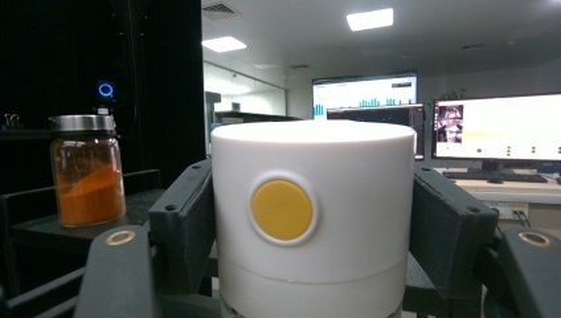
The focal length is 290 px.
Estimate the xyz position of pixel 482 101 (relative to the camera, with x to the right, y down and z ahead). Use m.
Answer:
(1.255, -0.356, 1.773)

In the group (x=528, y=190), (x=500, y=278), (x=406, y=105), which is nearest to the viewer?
(x=500, y=278)

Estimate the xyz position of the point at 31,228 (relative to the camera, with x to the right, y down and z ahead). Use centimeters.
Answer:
(-23.8, 6.7, 27.3)

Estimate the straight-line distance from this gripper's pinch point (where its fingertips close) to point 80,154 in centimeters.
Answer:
24.5

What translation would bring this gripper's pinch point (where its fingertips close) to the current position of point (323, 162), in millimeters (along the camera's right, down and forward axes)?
(1, -6, -46)

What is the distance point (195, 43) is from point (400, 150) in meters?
1.492

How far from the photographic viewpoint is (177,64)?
138.9 cm

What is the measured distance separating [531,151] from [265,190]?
2135 mm

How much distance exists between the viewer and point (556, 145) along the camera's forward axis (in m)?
1.584

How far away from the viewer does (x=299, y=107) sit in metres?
6.040

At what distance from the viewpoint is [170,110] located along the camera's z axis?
4.638 feet

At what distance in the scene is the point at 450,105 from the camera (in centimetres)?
187.5

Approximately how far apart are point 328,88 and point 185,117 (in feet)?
11.541

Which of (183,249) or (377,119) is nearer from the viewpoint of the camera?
(183,249)

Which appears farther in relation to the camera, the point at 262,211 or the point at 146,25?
the point at 146,25

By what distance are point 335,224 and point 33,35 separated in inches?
57.49

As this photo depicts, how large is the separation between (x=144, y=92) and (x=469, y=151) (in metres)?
1.916

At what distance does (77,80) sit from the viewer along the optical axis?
3.989 ft

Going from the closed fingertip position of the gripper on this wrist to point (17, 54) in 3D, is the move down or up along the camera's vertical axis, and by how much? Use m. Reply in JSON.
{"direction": "up", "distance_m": 0.380}

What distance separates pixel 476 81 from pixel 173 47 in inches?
222.53

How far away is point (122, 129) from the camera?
1.345 meters

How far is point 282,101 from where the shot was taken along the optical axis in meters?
6.206

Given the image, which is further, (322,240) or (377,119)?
(377,119)

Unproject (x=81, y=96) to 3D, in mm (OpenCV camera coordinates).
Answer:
(-856, -270, 1230)

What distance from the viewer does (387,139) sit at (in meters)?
0.070

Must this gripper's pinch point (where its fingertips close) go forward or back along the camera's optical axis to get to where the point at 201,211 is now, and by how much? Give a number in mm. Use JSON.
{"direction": "back", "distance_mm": 30}

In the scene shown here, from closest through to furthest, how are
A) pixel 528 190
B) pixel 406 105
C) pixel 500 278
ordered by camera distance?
pixel 500 278, pixel 528 190, pixel 406 105
